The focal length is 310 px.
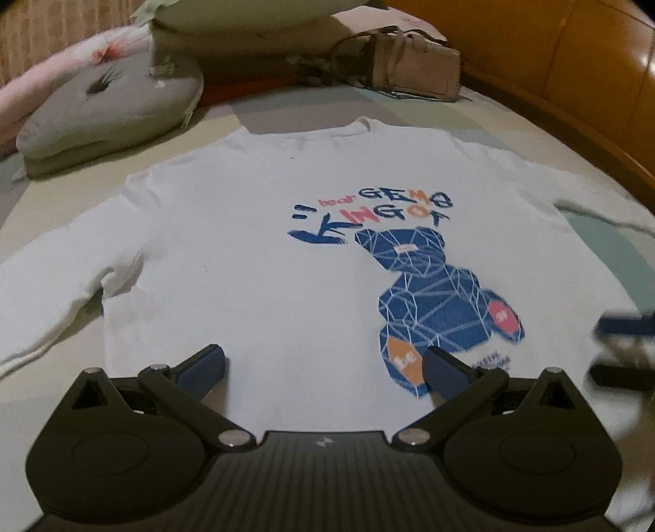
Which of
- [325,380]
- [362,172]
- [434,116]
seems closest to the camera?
[325,380]

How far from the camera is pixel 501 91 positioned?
2.082ft

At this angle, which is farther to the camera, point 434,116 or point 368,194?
point 434,116

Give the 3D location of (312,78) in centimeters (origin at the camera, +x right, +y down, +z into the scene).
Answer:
(-2.2, -37.6, 49.4)

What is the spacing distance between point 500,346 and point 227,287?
0.557ft

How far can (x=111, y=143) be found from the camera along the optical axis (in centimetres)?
29.9

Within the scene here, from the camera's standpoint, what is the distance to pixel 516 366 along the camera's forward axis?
0.149 m

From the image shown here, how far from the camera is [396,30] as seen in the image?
1.541 ft

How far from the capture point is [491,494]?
39 mm

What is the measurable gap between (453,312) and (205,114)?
43.7 cm

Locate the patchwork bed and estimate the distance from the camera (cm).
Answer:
(483, 118), 50.0 cm

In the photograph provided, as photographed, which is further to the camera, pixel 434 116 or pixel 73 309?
pixel 434 116

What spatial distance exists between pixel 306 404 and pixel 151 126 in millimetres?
379

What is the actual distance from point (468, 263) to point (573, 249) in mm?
144

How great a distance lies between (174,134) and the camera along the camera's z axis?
0.347m

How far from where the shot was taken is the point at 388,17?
574 mm

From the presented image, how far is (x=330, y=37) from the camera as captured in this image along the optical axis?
52.3 cm

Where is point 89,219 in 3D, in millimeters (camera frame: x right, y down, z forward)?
(-223, -53, 223)
